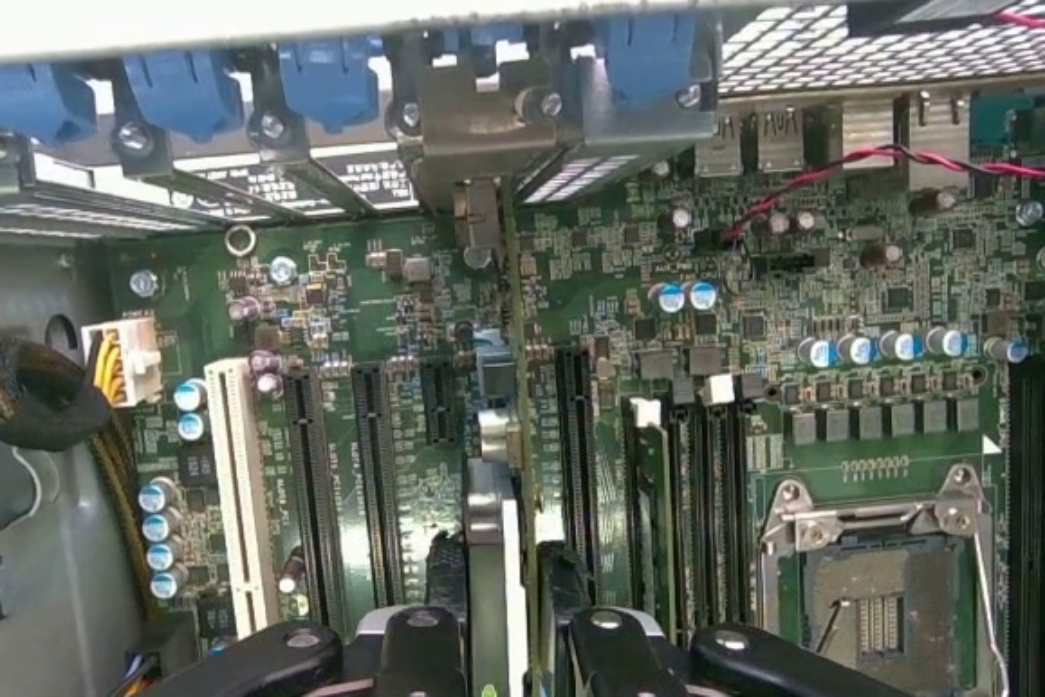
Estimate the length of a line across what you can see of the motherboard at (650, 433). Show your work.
Physical size ≈ 27.5 cm
Edges: (139, 464), (1013, 412)
Size in pixels = sqrt((1013 - 139)^2 + (464 - 412)^2) = 876 px
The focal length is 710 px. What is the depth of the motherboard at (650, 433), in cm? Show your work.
Distance = focal length * physical size / size in pixels = 710 * 27.5 / 876 = 22.3 cm
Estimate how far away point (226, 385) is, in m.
0.203
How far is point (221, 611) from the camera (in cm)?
22.1
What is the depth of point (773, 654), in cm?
9.8
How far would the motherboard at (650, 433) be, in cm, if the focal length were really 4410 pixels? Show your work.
Distance = focal length * physical size / size in pixels = 4410 * 27.5 / 876 = 138.4 cm
